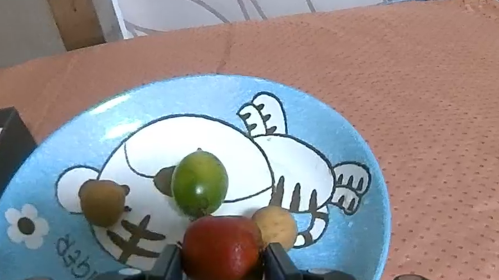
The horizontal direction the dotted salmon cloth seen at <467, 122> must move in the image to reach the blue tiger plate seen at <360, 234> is left.
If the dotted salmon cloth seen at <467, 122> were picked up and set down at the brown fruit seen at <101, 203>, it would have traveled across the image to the left.
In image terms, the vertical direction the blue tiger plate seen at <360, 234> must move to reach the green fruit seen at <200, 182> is up.
